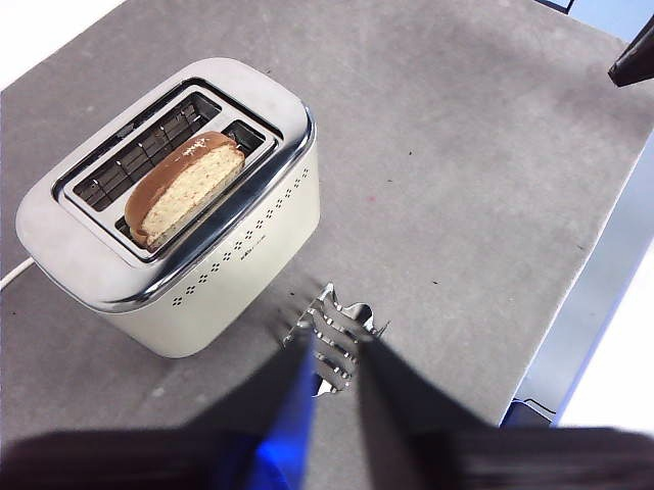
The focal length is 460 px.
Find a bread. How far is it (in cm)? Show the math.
Location: (189, 178)
Edges: (130, 230), (231, 140)
Size in pixels = √((231 − 130)² + (230 − 140)²) = 135 px
Real size ≈ 10.0 cm
Distance from the camera = focal length × real size ÷ size in pixels = 460 × 10.0 ÷ 135 = 34.1 cm
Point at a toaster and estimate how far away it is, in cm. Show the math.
Location: (176, 295)
Edges: (83, 303), (292, 94)
Size in pixels = √((292 − 83)² + (303 − 94)²) = 296 px
Real size ≈ 24.9 cm
Distance from the camera = focal length × real size ÷ size in pixels = 460 × 24.9 ÷ 296 = 38.7 cm
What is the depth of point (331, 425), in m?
0.472
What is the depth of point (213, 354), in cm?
50.4
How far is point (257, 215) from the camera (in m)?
0.395
